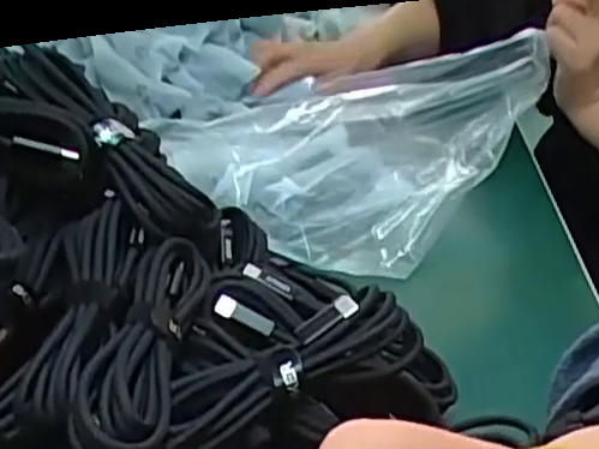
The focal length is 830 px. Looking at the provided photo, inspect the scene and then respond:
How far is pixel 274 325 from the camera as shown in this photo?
1.137ft

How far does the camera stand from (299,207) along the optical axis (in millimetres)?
547

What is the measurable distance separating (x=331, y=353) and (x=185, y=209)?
0.099m

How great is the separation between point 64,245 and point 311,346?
111mm

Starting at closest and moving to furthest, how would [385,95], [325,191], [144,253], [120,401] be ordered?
[120,401]
[144,253]
[325,191]
[385,95]

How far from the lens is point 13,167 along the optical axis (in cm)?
33.8

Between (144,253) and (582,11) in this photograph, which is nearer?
(144,253)

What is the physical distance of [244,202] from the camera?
532 millimetres

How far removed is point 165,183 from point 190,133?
0.223 m

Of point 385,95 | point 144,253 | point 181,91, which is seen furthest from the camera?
point 181,91

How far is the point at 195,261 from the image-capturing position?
1.168 ft

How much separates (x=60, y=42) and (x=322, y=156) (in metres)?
0.403

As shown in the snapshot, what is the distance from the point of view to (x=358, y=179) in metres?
0.587

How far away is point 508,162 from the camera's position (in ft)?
2.084

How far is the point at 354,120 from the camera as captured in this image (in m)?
0.638

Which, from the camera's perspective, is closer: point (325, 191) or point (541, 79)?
point (325, 191)

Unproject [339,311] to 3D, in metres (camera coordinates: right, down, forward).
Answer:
(0.015, 0.033, 0.317)

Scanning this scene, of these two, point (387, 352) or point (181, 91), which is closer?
point (387, 352)

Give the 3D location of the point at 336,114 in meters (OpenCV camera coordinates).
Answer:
(0.027, -0.081, 0.609)

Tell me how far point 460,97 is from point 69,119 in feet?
1.245

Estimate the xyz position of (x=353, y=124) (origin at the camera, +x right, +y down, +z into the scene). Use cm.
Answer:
(4.2, -7.7, 63.7)

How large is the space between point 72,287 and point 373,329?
0.389 ft

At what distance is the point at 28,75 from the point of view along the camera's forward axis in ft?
1.183
